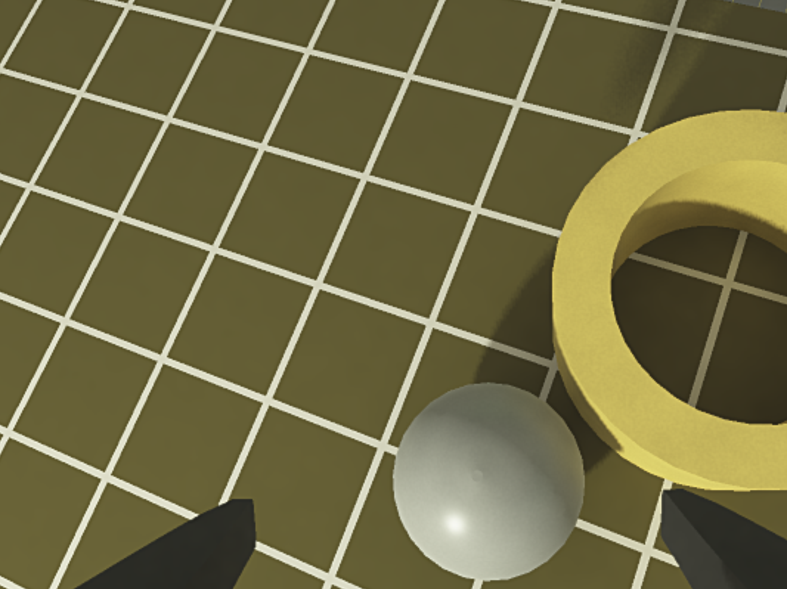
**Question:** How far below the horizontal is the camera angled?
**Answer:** 68 deg

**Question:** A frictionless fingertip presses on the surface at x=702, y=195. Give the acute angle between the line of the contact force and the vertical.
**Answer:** 90 deg

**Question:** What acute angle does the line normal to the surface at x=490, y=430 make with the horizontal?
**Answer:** 66 deg

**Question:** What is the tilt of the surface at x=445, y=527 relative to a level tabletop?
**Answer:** 35 deg

